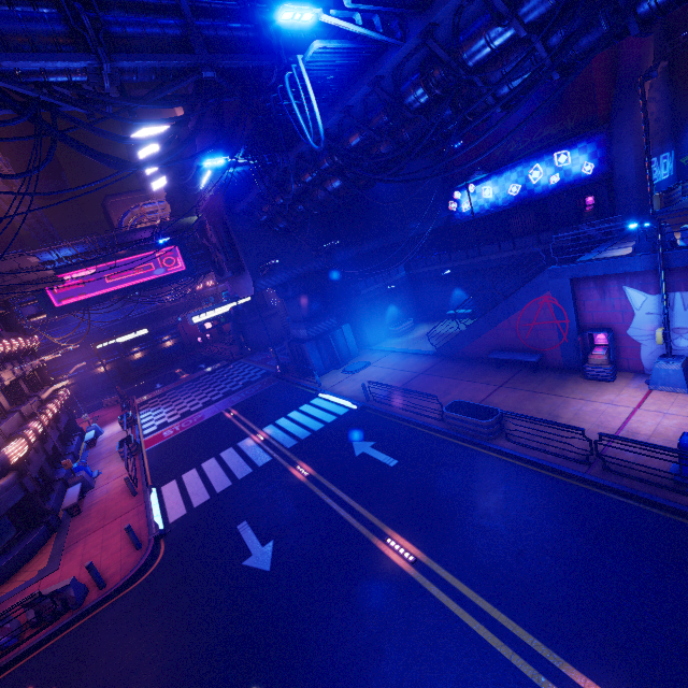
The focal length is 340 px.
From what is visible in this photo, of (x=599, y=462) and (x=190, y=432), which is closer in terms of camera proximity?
(x=599, y=462)

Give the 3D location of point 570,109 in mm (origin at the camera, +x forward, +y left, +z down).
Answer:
(22391, -14729, -15289)

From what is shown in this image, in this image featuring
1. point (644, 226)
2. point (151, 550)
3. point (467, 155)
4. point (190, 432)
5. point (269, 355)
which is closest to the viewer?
point (644, 226)

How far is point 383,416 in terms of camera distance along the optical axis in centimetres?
1711

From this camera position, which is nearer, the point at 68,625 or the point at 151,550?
the point at 68,625

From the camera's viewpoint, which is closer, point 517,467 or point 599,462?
point 599,462

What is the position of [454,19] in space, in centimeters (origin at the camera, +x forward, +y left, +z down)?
(786, -252, -740)

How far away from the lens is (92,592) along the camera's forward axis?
11664 millimetres

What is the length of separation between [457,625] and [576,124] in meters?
28.4

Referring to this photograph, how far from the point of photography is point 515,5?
694cm

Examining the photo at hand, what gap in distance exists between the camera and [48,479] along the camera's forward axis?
20266 millimetres

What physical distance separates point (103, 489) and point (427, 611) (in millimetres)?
18921

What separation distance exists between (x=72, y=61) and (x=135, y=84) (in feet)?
273

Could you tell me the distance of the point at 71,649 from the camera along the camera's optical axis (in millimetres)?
10016

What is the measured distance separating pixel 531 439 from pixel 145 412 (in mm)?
32624

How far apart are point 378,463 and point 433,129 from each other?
11815mm

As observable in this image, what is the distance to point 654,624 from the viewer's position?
642 cm

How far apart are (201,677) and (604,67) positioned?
34849 mm

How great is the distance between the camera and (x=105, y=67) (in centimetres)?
842

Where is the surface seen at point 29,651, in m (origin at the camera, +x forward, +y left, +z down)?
(10.35, 9.46, 9.27)

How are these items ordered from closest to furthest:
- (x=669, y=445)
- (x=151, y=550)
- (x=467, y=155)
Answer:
(x=669, y=445) → (x=151, y=550) → (x=467, y=155)

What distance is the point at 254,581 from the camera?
10242 millimetres

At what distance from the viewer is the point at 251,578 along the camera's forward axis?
34.0 ft
